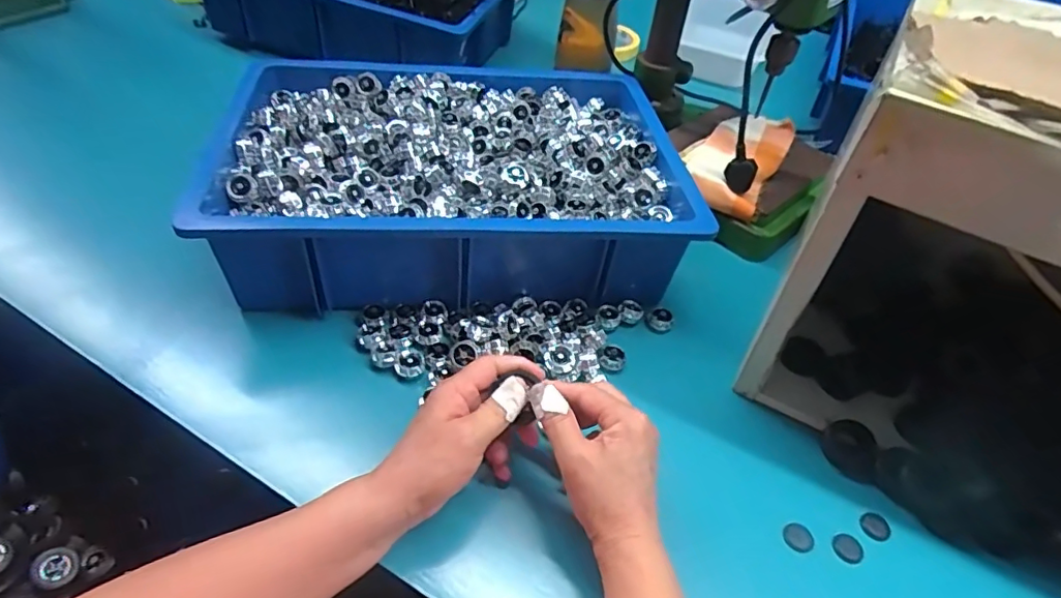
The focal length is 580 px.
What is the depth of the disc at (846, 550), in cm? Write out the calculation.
Edges: (832, 548), (862, 548)
Physical span ≈ 2.2 cm
Span in pixels = 862 - 832 = 30 px
Depth = focal length · physical span / span in pixels = 580 · 2.2 / 30 = 42.5 cm
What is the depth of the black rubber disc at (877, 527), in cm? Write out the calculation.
Edges: (860, 526), (889, 526)
Physical span ≈ 2.2 cm
Span in pixels = 889 - 860 = 29 px
Depth = focal length · physical span / span in pixels = 580 · 2.2 / 29 = 44.0 cm
